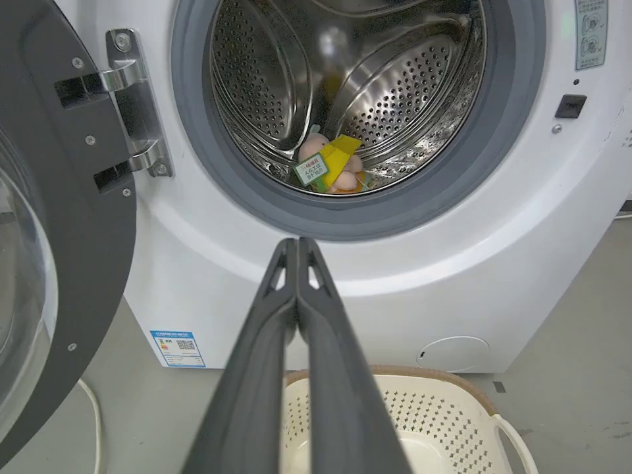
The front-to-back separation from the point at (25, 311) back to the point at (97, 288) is 7.0 centimeters.
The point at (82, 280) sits 27.7 centimeters from the camera.
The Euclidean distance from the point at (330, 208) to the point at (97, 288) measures 28.3 centimeters.
